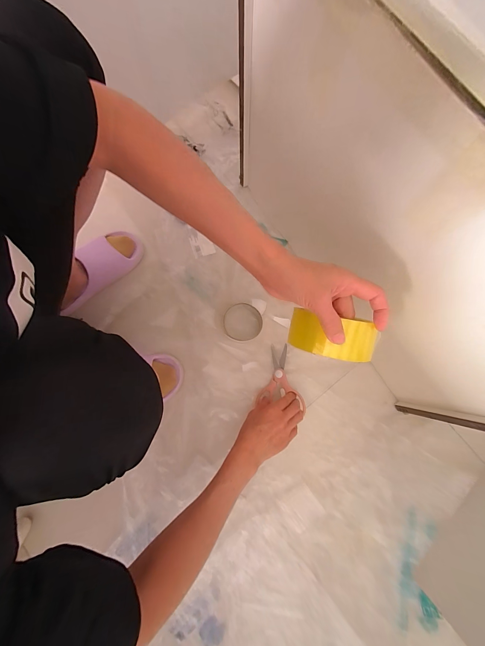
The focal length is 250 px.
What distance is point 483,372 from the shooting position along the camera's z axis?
0.297 meters

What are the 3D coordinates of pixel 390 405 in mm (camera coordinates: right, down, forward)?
(292, 162, 503)

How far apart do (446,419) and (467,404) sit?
45 mm

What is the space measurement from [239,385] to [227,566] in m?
0.298

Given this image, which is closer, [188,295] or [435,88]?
[435,88]

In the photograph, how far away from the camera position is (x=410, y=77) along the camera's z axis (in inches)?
7.75

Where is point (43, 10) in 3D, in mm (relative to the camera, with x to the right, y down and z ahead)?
(-196, -308, 251)

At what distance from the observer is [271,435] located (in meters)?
0.416

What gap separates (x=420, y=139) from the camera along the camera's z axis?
0.215 meters

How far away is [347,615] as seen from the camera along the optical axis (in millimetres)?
415

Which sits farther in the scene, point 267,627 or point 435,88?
point 267,627

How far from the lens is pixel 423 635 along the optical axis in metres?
0.423

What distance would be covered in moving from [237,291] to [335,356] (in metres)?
0.308

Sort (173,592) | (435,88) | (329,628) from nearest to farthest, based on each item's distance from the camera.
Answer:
(435,88)
(173,592)
(329,628)

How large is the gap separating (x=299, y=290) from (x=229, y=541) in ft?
1.488

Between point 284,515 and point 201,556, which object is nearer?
point 201,556

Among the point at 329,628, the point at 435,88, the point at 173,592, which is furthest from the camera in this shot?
the point at 329,628

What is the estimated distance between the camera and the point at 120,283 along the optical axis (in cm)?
54.9

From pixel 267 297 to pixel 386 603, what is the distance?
1.866ft

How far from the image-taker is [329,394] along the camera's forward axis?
0.513 m

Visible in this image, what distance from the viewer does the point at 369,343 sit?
283 millimetres

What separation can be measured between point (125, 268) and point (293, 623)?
0.711 meters

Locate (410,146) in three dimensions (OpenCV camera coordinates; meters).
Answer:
(0.150, -0.157, 0.227)
